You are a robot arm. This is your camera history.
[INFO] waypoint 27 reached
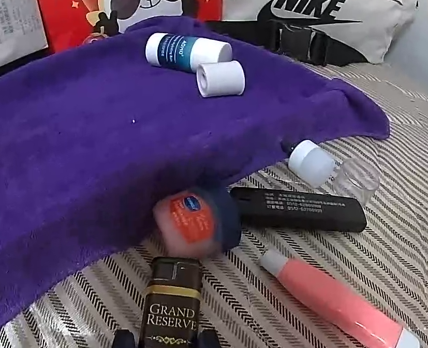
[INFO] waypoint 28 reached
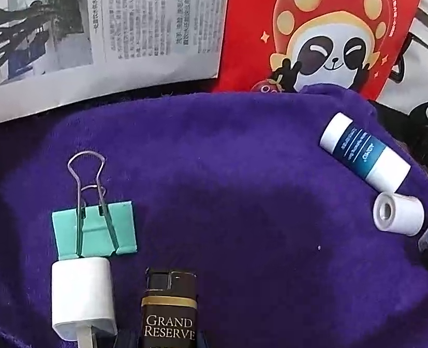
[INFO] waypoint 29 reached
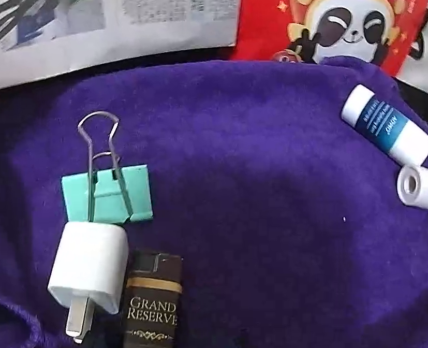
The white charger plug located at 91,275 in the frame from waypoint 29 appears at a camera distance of 10.1 centimetres.
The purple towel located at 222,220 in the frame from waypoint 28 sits 18.4 centimetres from the camera.
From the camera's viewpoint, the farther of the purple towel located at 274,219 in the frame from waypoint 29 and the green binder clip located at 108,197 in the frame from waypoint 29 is the purple towel.
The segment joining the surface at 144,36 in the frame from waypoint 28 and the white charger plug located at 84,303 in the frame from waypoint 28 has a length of 15.7 centimetres.
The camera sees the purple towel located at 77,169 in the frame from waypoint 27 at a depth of 18.3 centimetres.
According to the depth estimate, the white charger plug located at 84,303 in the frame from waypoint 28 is 10.7 centimetres from the camera.
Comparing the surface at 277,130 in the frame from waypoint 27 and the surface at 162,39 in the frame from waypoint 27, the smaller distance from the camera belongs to the surface at 277,130 in the frame from waypoint 27.
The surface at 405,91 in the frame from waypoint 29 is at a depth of 31.2 centimetres.
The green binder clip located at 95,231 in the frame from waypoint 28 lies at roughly 14.7 centimetres from the camera.
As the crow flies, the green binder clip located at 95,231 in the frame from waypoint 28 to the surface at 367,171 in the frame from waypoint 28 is 20.6 centimetres.
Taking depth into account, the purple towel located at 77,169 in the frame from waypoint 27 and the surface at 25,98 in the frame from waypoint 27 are 12.4 centimetres apart.
